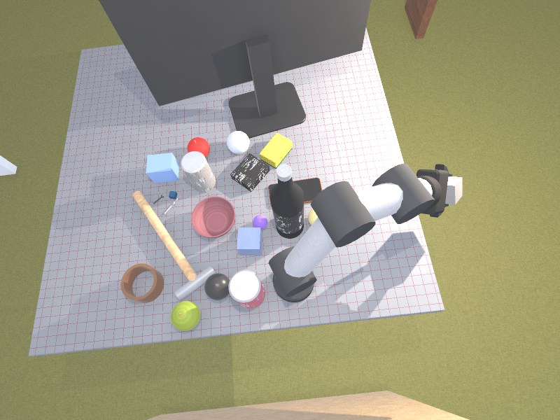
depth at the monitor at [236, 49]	87.2 cm
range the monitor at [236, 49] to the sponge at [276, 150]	28.4 cm
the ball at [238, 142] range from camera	100.2 cm
